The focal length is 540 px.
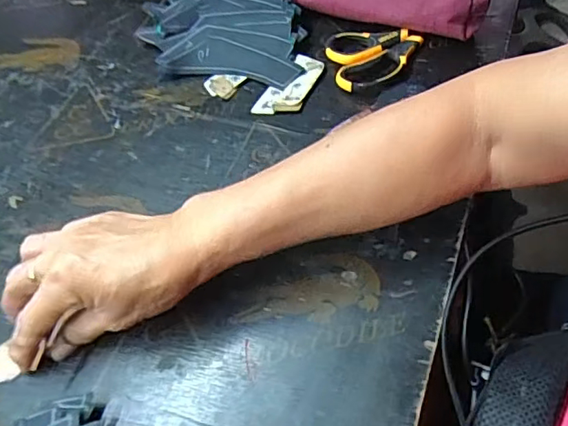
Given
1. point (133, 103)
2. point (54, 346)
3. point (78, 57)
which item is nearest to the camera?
point (54, 346)

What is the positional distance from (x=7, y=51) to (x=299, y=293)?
17.99 inches

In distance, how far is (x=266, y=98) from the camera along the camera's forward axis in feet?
1.741

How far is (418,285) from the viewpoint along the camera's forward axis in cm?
39.3

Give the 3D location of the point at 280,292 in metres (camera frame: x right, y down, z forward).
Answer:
(0.002, 0.056, 0.414)

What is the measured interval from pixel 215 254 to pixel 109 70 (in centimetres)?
31.8

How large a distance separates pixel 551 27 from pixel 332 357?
1.414m

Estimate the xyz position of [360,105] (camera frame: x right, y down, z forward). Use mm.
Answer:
(74, -103, 501)

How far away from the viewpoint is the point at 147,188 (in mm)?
492

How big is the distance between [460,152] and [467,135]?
12mm

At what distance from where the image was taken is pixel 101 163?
51.8 cm

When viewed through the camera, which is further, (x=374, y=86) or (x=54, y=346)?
(x=374, y=86)

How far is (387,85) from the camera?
50.1 centimetres

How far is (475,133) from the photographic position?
1.073 feet

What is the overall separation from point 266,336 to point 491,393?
6.18 inches

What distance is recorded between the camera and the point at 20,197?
512 mm

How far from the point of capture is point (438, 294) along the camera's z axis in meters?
0.385

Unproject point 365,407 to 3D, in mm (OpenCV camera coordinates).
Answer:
(55, 120, 358)

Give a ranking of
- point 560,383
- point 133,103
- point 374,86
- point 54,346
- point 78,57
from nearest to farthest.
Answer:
1. point 560,383
2. point 54,346
3. point 374,86
4. point 133,103
5. point 78,57

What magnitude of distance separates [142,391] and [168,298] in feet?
0.216

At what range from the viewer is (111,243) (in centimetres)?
37.5

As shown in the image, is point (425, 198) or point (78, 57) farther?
point (78, 57)

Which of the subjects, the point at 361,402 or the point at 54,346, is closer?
the point at 361,402
